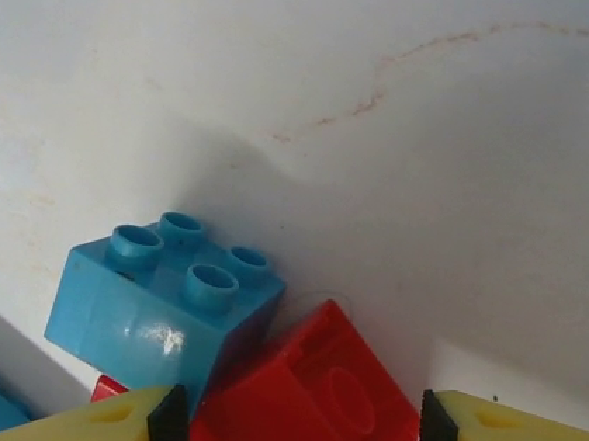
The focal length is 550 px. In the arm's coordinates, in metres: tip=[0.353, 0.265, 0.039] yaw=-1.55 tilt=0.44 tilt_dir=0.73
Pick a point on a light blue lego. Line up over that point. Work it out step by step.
Light blue lego: pixel (156, 306)
Where the gripper would land: (304, 413)
Offset right in the image ≈ -0.024 m
Offset up in the image ≈ 0.018 m
Image right, in the arm's axes = (cos(yaw), sin(yaw)) = (cos(-1.55), sin(-1.55)) = (0.021, -1.000)
Image up, in the arm's axes = (-sin(yaw), cos(yaw)) = (1.000, 0.021)
Move = offset right · image right + offset up · image up = -0.024 · (0.021, -1.000) + 0.018 · (1.000, 0.021) = (0.017, 0.024) m
New position = tip + move = (0.353, 0.265) + (0.017, 0.024) = (0.370, 0.289) m
Length of the move = √(0.017² + 0.024²) = 0.029 m
Already lined up (within 0.02 m)? 0.029 ≥ 0.02, so no
